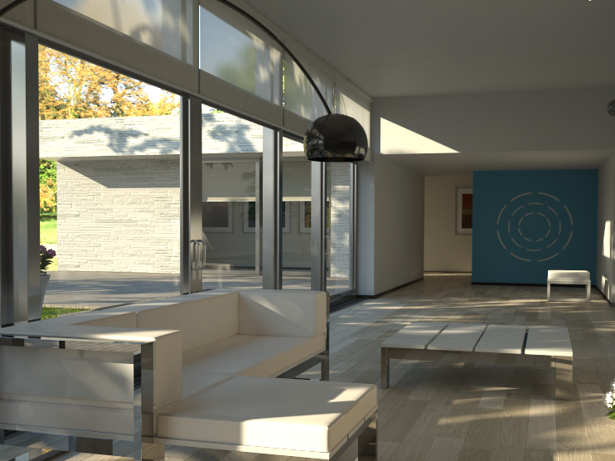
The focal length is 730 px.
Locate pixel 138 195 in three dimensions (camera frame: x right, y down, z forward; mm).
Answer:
(-1140, -236, 5023)

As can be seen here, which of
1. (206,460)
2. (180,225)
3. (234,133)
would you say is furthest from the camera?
(234,133)

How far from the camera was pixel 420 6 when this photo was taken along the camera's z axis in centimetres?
657

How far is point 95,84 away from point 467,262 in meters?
14.4

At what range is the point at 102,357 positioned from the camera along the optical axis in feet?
9.29

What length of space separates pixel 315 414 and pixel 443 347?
2173 mm

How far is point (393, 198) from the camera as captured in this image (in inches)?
493

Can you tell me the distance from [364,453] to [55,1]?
2.89 m

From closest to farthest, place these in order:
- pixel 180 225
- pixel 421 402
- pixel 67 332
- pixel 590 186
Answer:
pixel 67 332
pixel 421 402
pixel 180 225
pixel 590 186

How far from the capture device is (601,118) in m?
10.2

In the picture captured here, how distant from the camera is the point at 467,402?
4459 mm

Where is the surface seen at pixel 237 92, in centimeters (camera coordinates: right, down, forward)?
(-60, -119, 642)

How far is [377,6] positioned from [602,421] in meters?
4.14

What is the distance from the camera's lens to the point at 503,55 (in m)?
8.33

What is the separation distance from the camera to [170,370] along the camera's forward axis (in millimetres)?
2894

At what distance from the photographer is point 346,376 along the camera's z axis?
5.29 m

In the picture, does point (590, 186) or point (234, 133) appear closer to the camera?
point (234, 133)

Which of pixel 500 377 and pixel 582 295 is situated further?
pixel 582 295

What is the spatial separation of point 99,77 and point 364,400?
2.73 metres

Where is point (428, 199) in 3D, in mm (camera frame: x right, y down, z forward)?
(2998, -771, 18176)

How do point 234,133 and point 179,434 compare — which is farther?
point 234,133

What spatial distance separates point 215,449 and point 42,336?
0.82 metres

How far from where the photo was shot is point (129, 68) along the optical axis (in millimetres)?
4781
